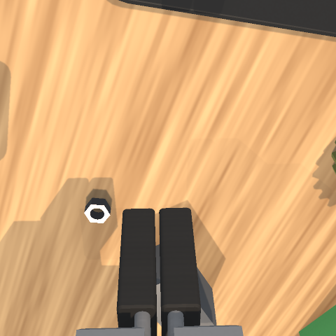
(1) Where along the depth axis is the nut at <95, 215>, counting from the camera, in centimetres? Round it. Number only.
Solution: 22
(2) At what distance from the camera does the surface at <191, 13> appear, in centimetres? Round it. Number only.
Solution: 17
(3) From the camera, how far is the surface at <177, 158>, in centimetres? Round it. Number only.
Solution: 21
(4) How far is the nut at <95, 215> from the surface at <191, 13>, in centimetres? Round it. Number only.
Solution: 10
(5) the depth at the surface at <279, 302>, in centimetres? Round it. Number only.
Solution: 25
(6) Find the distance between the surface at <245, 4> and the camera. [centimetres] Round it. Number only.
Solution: 17
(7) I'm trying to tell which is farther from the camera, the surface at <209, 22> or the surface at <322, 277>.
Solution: surface at <322, 277>
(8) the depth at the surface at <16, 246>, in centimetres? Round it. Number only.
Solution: 23
